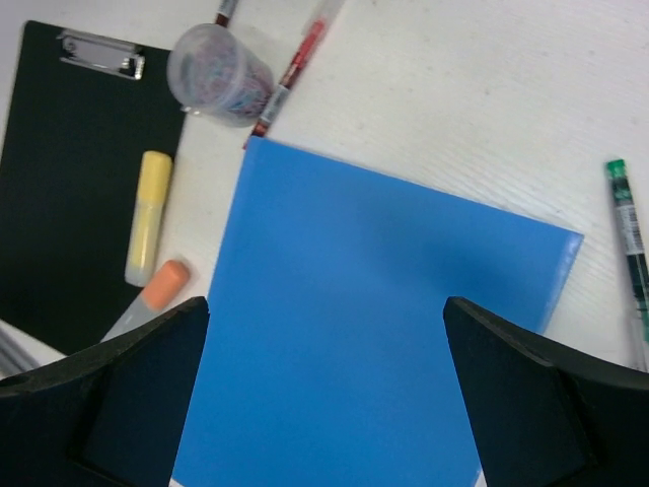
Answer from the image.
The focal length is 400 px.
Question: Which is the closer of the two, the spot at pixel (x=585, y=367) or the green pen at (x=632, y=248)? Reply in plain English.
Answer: Of the two, the spot at pixel (x=585, y=367) and the green pen at (x=632, y=248), the one nearest the camera is the spot at pixel (x=585, y=367).

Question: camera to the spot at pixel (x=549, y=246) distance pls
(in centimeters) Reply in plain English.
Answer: The z-distance from the camera to the spot at pixel (x=549, y=246) is 24.7 cm.

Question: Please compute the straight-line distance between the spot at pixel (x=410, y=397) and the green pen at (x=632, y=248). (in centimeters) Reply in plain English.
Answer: distance from the spot at pixel (x=410, y=397) to the green pen at (x=632, y=248) is roughly 16.9 cm

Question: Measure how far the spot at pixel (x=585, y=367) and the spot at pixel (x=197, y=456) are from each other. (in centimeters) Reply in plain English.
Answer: distance from the spot at pixel (x=585, y=367) to the spot at pixel (x=197, y=456) is roughly 35.7 cm

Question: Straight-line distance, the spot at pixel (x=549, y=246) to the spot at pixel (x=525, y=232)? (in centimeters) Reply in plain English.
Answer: distance from the spot at pixel (x=549, y=246) to the spot at pixel (x=525, y=232) is roughly 1.6 cm

